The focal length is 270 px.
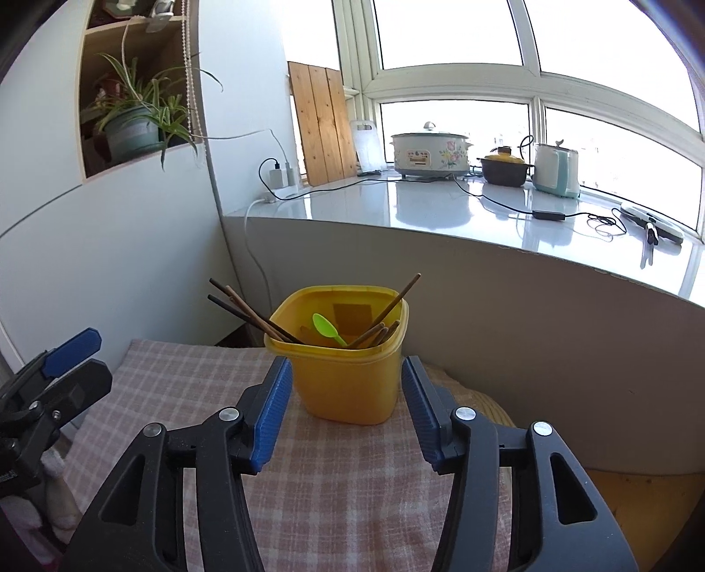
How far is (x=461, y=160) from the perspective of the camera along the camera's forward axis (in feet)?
2.365

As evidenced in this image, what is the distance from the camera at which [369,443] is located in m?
0.287

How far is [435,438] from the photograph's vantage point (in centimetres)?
6.9

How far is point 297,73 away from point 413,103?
51.0 centimetres

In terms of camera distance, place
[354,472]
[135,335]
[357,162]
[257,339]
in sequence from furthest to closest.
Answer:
[357,162]
[257,339]
[135,335]
[354,472]

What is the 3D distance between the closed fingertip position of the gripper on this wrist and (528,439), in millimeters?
88

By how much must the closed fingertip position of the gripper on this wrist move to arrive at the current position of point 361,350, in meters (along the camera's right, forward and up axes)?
(0.010, 0.101, -0.013)

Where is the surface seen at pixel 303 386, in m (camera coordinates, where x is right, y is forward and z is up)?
(-0.049, 0.286, -0.105)

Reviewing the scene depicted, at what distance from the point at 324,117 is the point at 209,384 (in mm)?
860

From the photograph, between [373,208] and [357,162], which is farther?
[357,162]

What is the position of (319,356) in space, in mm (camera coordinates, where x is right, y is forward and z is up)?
(-26, 239, -58)

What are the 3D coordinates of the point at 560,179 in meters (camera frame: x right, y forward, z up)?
(0.596, 0.536, 0.318)

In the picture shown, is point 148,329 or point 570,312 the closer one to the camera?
point 570,312

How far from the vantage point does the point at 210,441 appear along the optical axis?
0.062 metres

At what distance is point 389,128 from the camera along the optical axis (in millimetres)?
1025

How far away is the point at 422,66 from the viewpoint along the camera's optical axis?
29.65 inches

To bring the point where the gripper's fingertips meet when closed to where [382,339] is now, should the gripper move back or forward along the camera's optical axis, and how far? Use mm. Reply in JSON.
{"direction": "forward", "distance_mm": 107}

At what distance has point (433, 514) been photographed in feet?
0.609

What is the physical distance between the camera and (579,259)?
0.798 ft

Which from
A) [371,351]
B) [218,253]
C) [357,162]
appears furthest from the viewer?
[357,162]

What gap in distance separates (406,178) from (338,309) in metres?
0.637

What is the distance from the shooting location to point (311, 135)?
762 millimetres

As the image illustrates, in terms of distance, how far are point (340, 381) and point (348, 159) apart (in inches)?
35.17

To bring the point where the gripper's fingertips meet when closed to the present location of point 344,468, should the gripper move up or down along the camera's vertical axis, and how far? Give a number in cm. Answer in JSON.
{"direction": "down", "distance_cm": 16.3}

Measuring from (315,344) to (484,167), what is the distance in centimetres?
75.9

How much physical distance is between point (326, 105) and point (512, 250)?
81.8 cm
